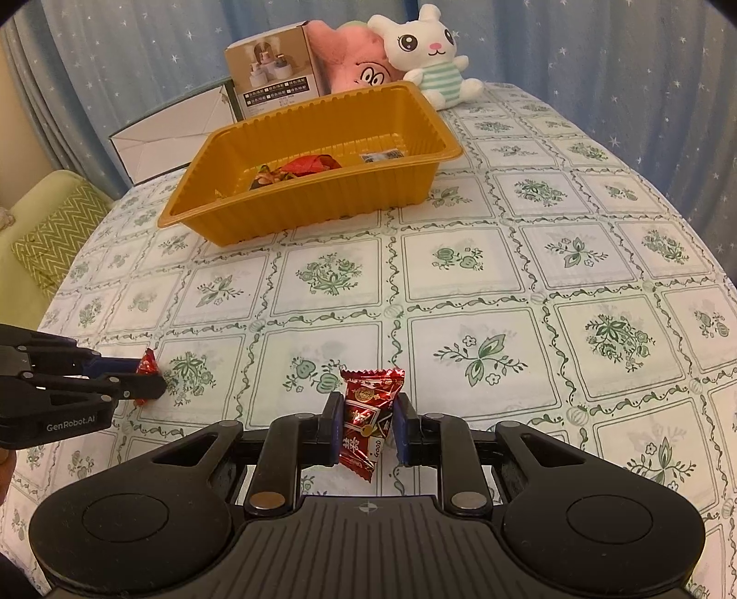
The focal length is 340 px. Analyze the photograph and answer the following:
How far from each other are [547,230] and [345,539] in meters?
0.280

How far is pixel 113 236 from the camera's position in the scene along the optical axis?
41.0 cm

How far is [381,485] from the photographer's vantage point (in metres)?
0.161

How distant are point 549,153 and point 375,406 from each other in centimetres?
36.7

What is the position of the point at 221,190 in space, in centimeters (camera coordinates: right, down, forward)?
(-17.2, -15.1, 36.2)

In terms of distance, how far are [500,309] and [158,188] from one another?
1.872 ft

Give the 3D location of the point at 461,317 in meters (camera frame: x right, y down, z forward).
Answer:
(0.061, -0.001, 0.217)

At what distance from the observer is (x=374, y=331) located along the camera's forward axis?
223 millimetres

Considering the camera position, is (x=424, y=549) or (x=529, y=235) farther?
(x=529, y=235)

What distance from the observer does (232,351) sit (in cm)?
23.5

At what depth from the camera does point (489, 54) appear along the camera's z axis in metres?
0.516

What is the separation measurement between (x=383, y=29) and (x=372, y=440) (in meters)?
0.543

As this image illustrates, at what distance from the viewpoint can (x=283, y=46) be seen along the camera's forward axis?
393 mm

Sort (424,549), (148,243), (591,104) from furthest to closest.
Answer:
(591,104), (148,243), (424,549)

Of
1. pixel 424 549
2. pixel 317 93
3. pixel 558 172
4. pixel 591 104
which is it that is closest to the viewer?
pixel 424 549

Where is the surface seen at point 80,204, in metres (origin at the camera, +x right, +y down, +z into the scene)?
(-1.040, -0.414, 0.873)

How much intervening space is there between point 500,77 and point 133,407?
0.818 metres

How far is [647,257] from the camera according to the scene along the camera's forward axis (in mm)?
216

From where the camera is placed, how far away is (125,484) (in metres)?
0.052

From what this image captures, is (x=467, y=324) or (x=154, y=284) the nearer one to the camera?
(x=467, y=324)

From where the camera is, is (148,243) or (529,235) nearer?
(529,235)

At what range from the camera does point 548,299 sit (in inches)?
8.36

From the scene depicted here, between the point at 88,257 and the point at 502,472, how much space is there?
1.901ft
